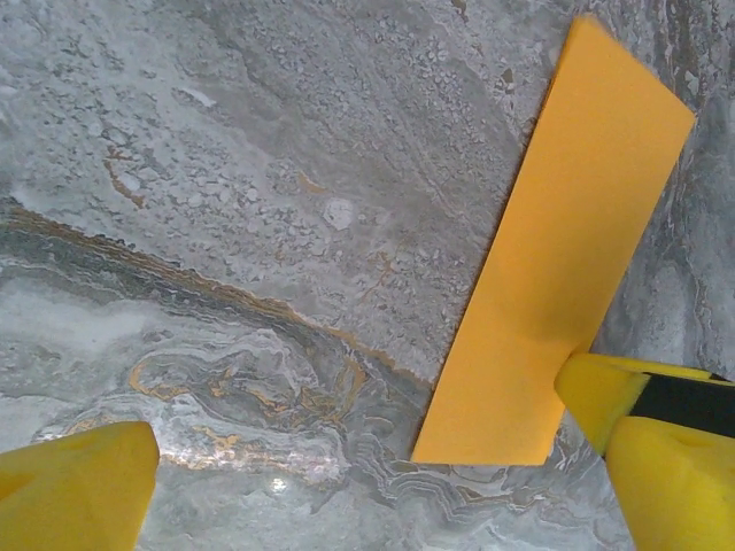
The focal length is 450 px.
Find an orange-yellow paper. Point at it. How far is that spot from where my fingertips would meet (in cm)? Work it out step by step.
Where the fingertips would meet: at (379, 445), depth ≈ 9.3 cm
Orange-yellow paper: at (611, 132), depth ≈ 20.4 cm
Forward = object depth - fingertip depth = 20.4 - 9.3 = 11.1 cm
Right of the fingertips ≈ 10.7 cm
Down from the fingertips ≈ -10.1 cm
Distance = √(forward² + right² + down²) = √(11.1² + 10.7² + (-10.1)²) = 18.4 cm
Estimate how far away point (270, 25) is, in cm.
12.4
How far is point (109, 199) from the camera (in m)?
0.115
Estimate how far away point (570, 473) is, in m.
0.265
